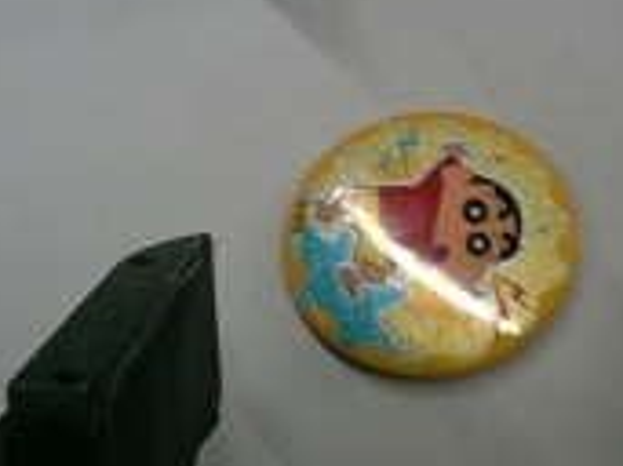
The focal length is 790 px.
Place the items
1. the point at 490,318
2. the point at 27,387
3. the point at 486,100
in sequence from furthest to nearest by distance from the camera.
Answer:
the point at 486,100 → the point at 490,318 → the point at 27,387

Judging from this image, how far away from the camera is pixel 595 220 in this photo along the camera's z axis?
11.9cm

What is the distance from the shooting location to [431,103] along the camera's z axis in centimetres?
13.2

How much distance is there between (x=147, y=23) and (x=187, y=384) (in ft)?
0.28

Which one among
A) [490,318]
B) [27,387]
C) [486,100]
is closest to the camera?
[27,387]

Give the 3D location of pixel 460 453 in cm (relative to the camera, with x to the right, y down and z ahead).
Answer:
(2.1, 3.0, 10.8)

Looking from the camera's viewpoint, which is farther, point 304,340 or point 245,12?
point 245,12

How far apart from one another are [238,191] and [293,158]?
1.0cm

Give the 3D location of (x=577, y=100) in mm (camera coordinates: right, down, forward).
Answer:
(45, -22, 129)

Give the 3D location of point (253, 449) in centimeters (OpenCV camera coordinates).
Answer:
(-0.8, 3.0, 11.2)

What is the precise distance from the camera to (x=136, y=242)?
13.0 cm

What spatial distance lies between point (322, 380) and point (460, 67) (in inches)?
2.33

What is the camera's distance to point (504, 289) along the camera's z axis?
4.35 inches

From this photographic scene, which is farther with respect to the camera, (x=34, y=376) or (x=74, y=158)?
(x=74, y=158)

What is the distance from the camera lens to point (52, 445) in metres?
0.06

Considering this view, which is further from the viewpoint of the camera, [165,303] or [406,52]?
[406,52]

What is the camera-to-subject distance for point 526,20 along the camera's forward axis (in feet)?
0.45

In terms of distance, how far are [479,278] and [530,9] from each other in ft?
0.18

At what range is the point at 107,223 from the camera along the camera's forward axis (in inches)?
5.19

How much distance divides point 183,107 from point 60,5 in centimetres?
3.6

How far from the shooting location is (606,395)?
10.8 centimetres

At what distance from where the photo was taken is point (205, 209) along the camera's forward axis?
0.428 feet

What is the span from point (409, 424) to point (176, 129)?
0.210ft
